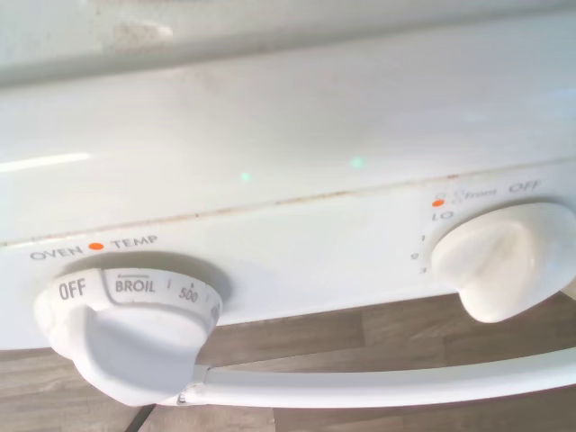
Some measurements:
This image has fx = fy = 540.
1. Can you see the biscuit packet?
No.
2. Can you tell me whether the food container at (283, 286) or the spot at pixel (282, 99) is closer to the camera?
I can't tell, because I don't see any food container.
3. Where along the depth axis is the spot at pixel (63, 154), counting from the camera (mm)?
Roughly 136 mm.
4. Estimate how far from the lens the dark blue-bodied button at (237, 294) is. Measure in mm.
I can't tell, because I don't see any dark blue-bodied button.
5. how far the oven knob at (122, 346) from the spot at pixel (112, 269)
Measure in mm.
Roughly 24 mm.
